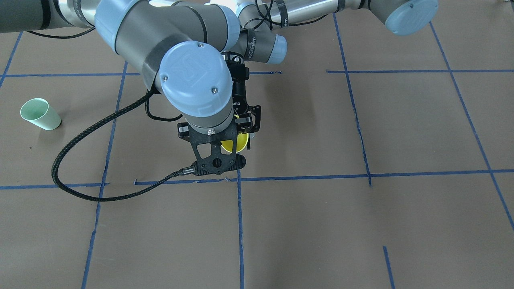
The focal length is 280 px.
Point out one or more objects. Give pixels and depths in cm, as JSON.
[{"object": "green plastic cup", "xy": [37, 111], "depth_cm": 85.5}]
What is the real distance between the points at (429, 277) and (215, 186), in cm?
63.8
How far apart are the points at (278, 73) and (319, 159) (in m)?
0.356
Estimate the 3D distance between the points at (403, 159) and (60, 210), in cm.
103.7
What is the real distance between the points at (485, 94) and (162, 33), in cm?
117.0
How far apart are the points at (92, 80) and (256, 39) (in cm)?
63.3
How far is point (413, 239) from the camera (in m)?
0.784
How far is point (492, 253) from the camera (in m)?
0.780
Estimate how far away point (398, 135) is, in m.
0.922
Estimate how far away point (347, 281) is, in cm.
73.2
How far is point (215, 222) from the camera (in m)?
0.781
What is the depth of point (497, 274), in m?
0.755
